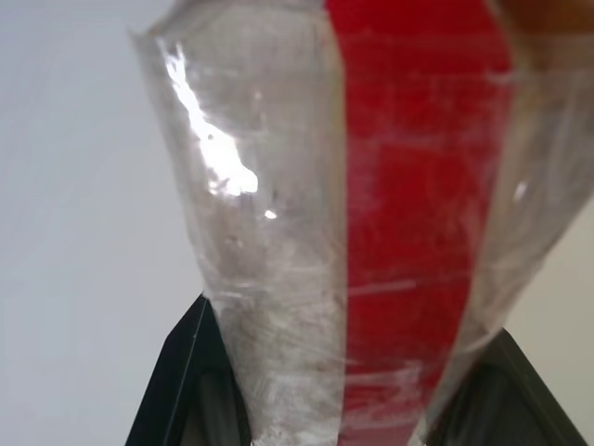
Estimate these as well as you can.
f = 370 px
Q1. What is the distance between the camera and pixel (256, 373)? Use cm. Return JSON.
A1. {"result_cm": 6.8}

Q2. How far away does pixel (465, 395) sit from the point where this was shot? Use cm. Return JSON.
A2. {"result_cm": 7.0}

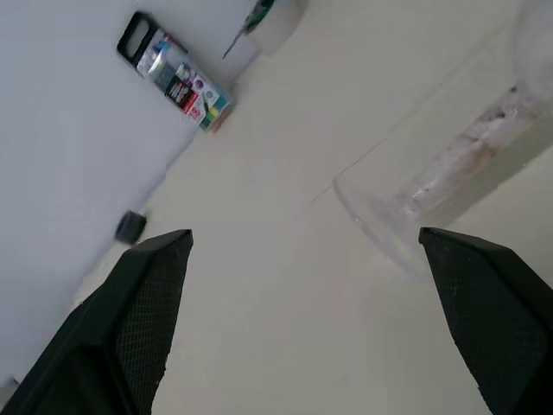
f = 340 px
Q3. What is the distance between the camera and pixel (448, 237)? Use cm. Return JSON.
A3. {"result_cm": 9.0}

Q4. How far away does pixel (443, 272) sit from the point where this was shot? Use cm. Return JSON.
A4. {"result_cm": 9.1}

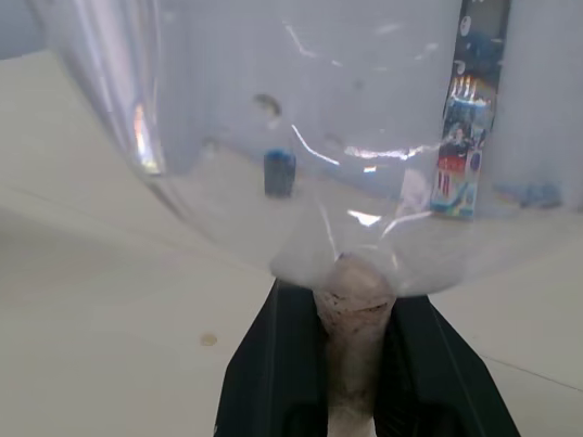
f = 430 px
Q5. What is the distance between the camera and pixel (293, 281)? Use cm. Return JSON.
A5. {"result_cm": 7.7}

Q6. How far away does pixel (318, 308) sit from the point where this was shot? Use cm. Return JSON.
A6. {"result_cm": 7.0}

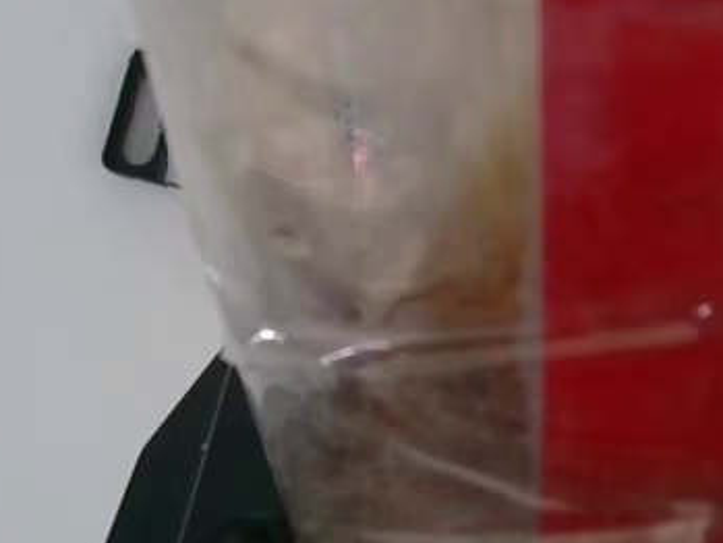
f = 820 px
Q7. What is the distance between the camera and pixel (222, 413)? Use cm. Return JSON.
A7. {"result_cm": 7.4}

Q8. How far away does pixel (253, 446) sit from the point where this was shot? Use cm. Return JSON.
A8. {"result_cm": 6.8}

